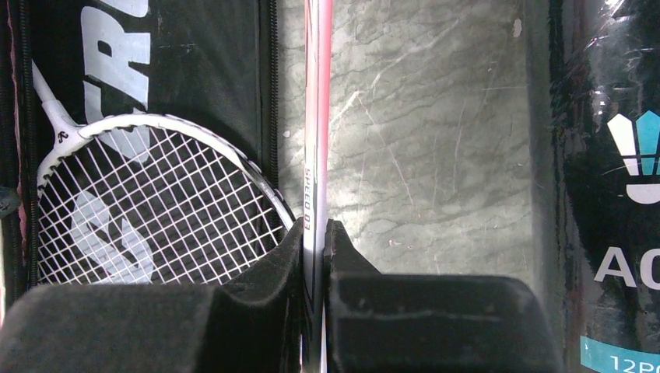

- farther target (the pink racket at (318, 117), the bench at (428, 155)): bench
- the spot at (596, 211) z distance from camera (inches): 4.7
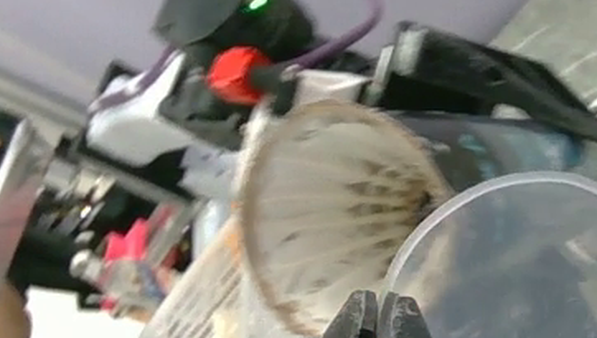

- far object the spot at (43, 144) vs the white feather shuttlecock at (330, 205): spot at (43, 144)
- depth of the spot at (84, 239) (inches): 62.0
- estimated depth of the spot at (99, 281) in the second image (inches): 47.0
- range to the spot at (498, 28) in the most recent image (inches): 32.6
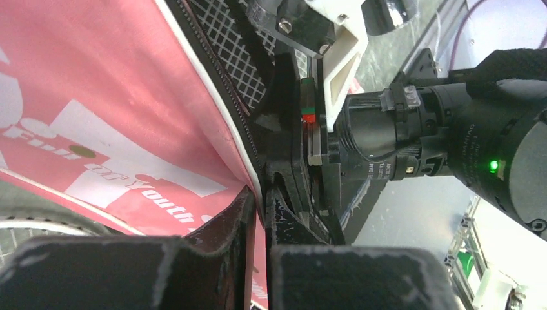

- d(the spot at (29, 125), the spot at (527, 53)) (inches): 11.6
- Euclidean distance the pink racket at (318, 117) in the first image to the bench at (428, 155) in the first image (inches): 3.8
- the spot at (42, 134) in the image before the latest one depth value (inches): 43.5
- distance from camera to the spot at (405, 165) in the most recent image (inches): 6.6
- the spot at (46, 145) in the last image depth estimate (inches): 6.9
